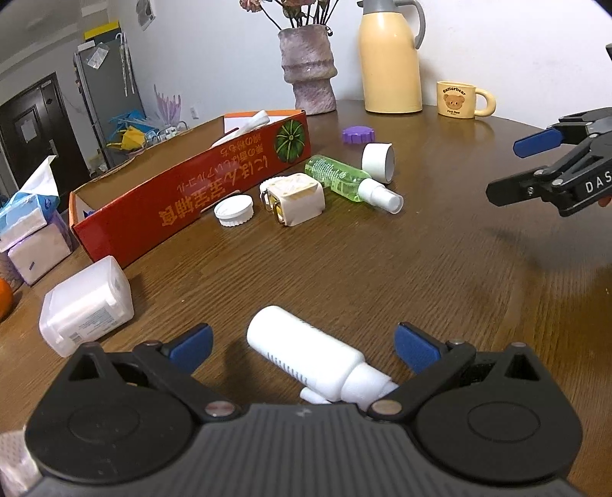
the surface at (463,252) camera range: 19.5 centimetres
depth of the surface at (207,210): 31.5 centimetres
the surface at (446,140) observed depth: 39.5 centimetres
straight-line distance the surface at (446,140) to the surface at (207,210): 37.4 centimetres
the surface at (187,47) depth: 128.0 centimetres
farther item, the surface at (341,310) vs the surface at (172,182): the surface at (172,182)
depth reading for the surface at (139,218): 25.0 centimetres
